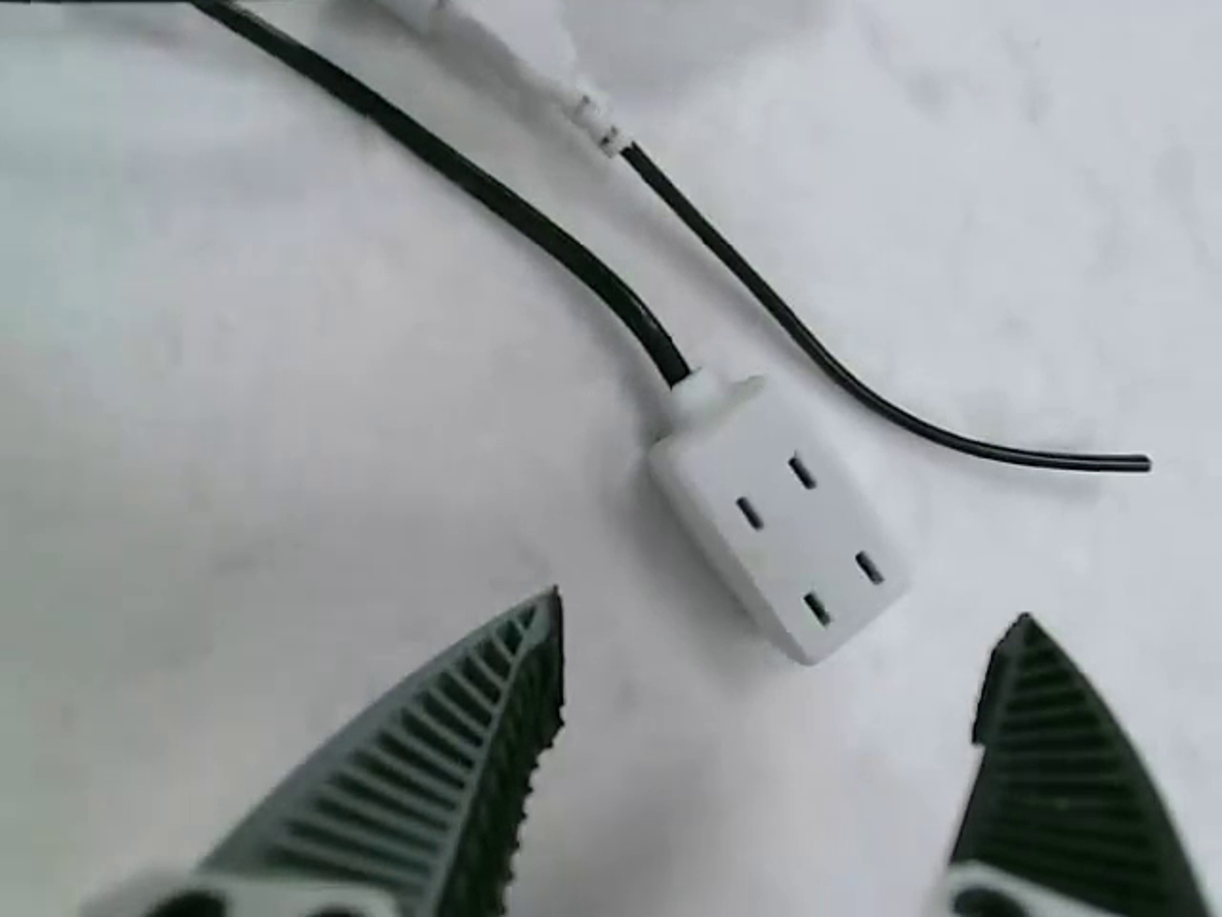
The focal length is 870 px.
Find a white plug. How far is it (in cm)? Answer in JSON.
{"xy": [778, 514], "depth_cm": 16.3}
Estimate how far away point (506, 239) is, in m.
0.16
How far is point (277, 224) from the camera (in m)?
0.16
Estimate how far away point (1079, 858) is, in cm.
8.2
